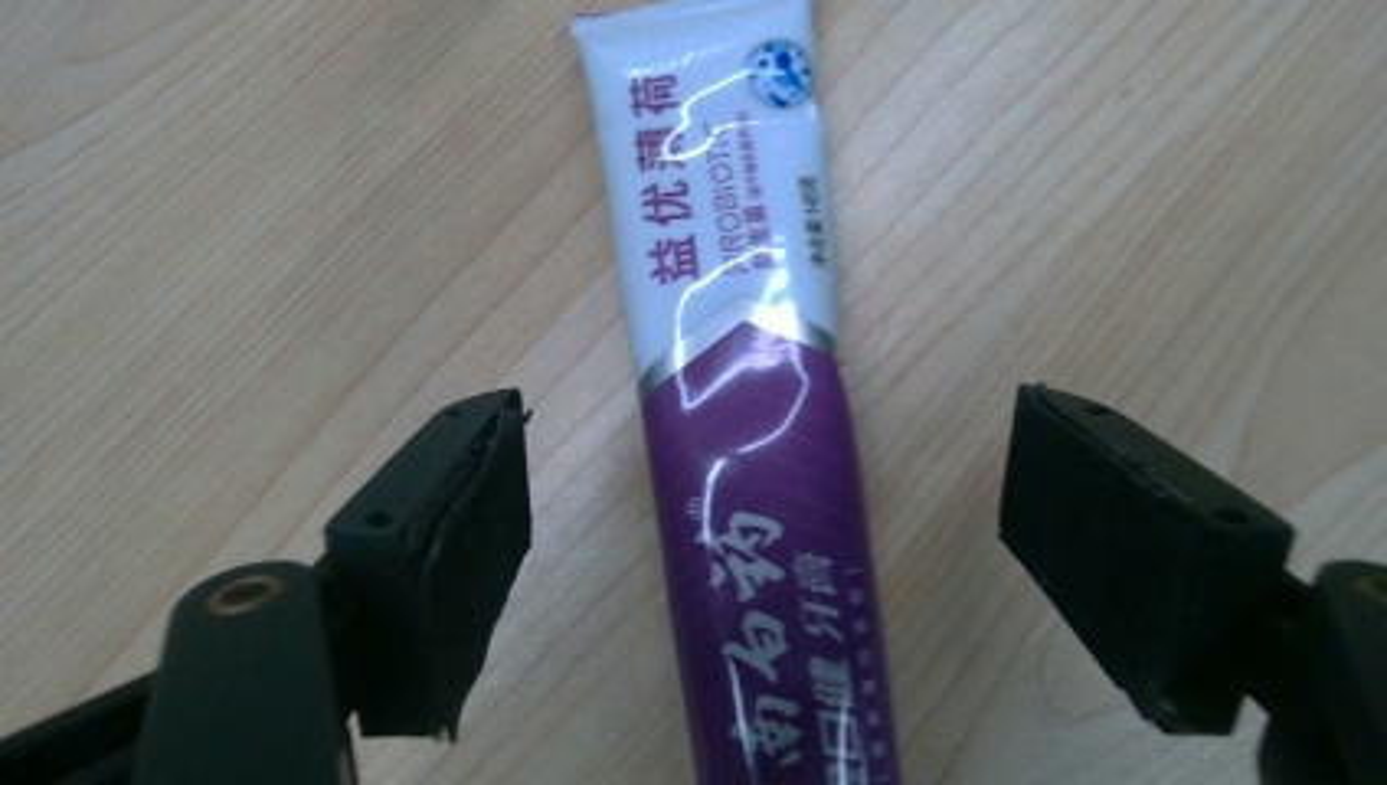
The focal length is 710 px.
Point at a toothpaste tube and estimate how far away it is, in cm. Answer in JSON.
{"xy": [754, 443], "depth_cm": 11.1}
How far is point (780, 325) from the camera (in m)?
0.11
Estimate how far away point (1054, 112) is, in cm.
12.8
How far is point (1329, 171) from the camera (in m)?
0.12
